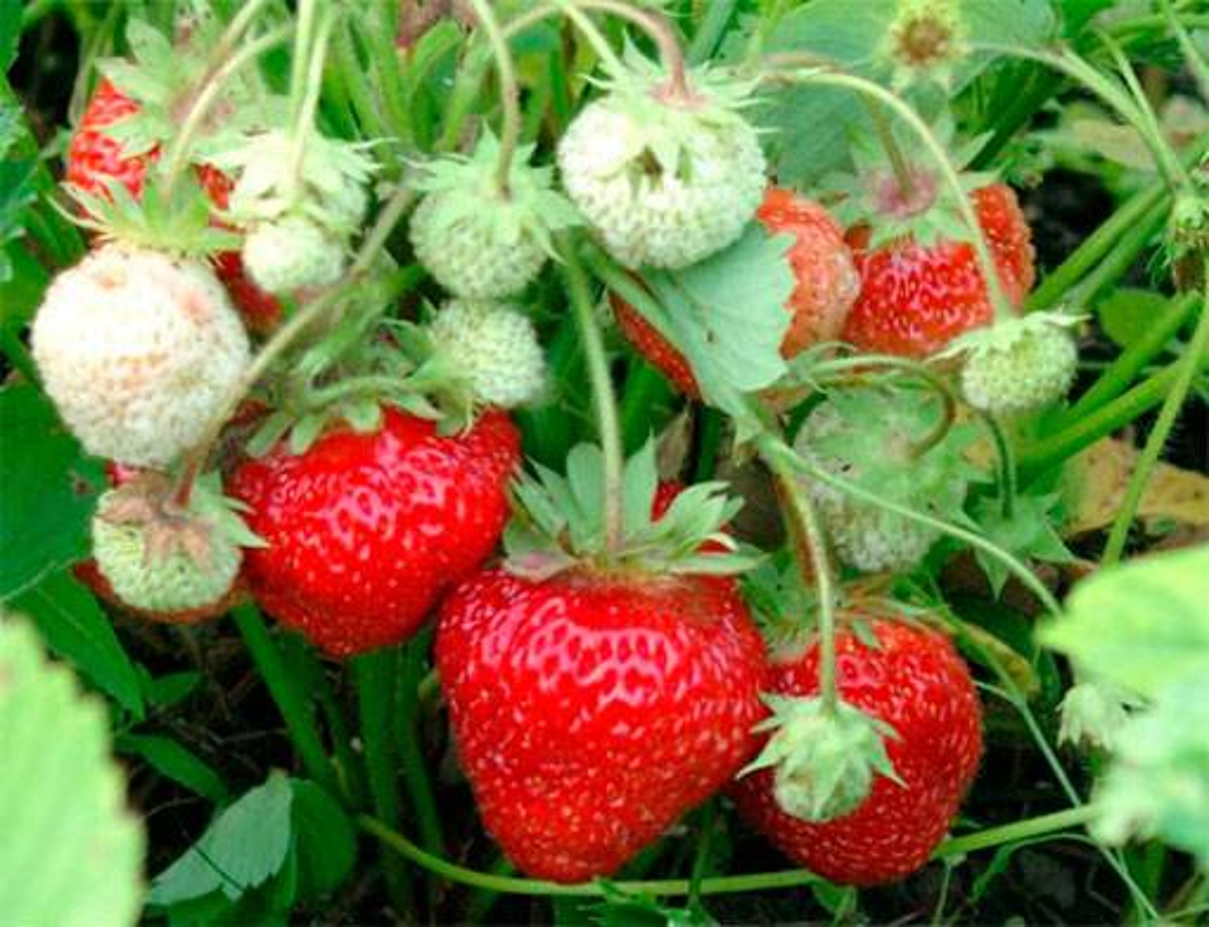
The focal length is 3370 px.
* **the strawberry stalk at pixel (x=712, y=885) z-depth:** 0.459m
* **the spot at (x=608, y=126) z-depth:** 0.373m
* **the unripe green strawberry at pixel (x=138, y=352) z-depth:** 0.367m
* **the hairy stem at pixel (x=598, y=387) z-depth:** 0.386m
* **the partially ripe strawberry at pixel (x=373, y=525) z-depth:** 0.396m
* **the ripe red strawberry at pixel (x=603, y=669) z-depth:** 0.395m
